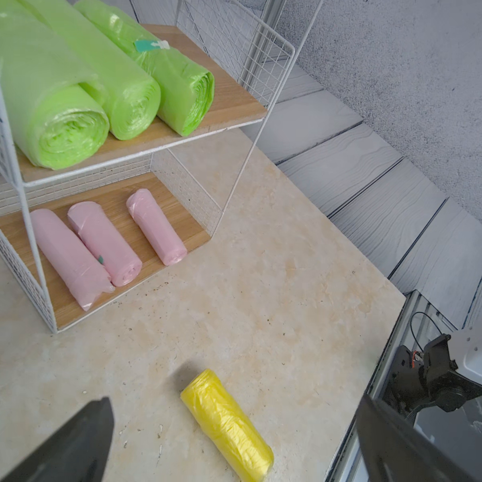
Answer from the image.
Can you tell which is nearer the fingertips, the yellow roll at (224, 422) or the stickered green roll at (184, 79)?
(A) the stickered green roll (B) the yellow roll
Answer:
(A) the stickered green roll
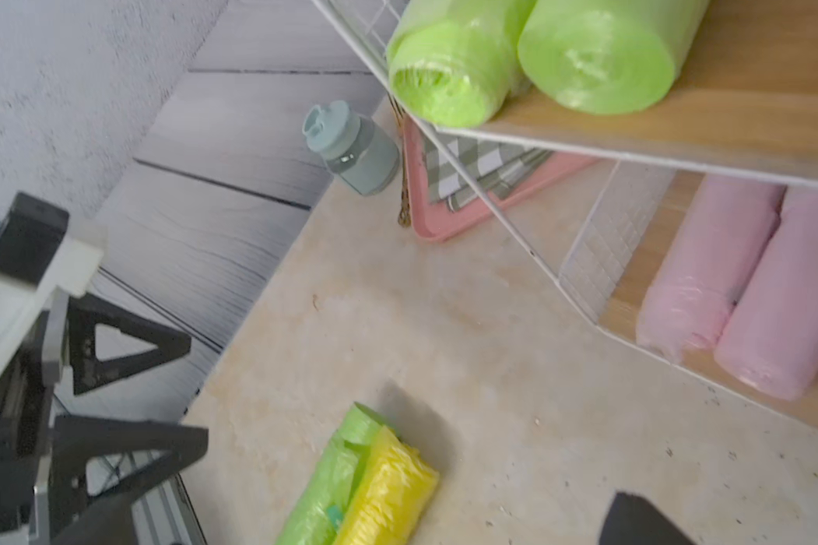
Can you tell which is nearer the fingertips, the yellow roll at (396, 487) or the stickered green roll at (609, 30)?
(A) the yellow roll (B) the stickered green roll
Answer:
(B) the stickered green roll
